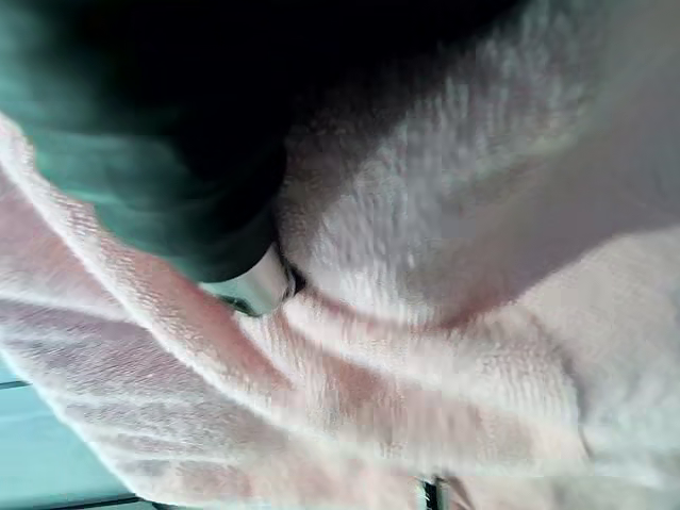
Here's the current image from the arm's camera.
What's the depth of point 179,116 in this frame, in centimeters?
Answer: approx. 7.1 centimeters
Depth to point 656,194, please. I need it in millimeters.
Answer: approx. 113 millimeters
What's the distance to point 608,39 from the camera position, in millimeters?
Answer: approx. 101 millimeters
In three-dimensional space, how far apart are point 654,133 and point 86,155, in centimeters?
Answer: approx. 15.4 centimeters
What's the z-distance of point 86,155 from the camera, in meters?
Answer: approx. 0.073 meters
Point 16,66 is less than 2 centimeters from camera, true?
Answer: no
